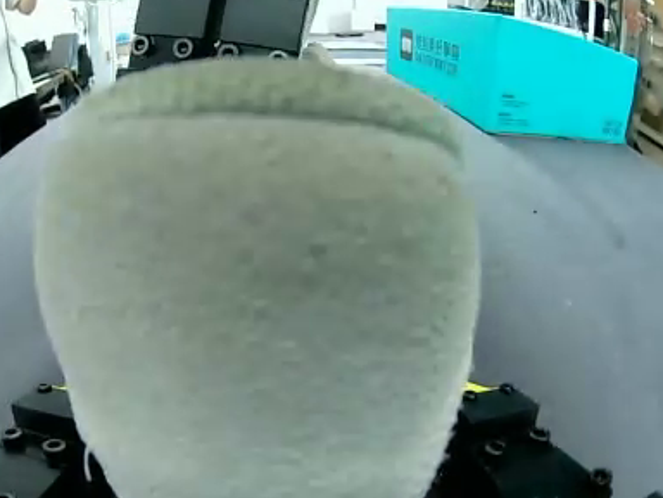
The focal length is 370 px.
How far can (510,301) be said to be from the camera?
0.171 metres

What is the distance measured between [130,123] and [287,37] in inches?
2.25

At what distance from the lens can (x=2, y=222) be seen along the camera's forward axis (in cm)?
21.8

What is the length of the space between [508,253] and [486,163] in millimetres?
139

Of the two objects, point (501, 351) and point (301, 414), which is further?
point (501, 351)

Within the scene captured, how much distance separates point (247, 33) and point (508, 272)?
178 mm

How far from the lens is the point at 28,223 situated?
8.51 inches

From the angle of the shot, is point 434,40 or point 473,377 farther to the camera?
point 434,40

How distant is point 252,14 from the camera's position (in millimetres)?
76

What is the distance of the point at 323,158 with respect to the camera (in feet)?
0.135

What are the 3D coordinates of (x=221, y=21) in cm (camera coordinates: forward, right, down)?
(7.7, -2.6, -5.9)

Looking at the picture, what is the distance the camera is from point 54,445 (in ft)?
0.173

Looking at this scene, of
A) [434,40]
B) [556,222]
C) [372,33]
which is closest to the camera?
[556,222]

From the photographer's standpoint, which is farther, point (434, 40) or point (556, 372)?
point (434, 40)

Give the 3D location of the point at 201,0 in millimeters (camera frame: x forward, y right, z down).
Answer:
(72, -31, -63)

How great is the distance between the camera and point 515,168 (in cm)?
30.6

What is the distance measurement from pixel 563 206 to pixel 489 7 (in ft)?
16.004

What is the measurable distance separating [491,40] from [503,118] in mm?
91

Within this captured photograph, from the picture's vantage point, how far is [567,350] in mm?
145

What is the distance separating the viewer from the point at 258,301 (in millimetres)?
41

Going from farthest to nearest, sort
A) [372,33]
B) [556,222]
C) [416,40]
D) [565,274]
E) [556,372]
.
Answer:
[372,33]
[416,40]
[556,222]
[565,274]
[556,372]

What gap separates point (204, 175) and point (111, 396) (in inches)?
1.36

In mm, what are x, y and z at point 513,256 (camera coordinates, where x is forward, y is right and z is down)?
(201, 111, 5)
